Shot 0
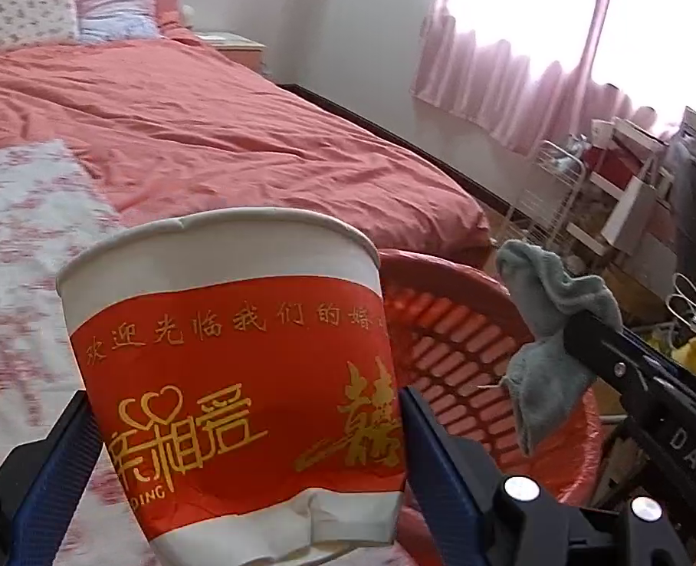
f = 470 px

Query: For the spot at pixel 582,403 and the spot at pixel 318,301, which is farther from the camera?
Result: spot at pixel 582,403
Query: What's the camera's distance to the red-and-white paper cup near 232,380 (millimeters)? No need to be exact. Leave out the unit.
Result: 89
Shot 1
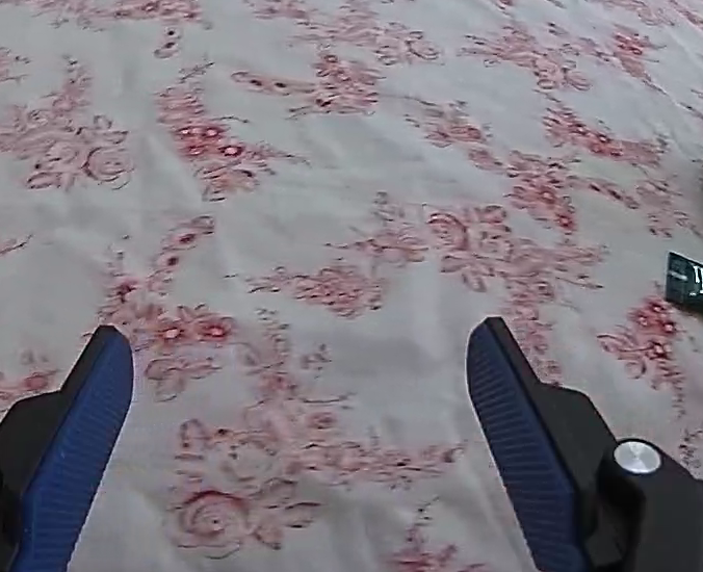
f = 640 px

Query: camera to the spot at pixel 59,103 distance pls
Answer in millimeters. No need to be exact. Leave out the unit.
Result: 214
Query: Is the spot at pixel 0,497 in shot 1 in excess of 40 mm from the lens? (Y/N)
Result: Y.
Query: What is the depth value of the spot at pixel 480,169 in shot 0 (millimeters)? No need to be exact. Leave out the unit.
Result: 2558
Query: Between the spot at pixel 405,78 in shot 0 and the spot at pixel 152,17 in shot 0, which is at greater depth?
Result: spot at pixel 405,78 in shot 0
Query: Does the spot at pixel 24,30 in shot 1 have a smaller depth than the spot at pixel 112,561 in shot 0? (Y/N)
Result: N.
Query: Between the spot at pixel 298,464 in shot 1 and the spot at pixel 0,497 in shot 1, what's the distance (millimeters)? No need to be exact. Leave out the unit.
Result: 92
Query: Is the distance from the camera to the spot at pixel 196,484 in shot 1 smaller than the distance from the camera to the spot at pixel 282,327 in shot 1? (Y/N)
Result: Y.
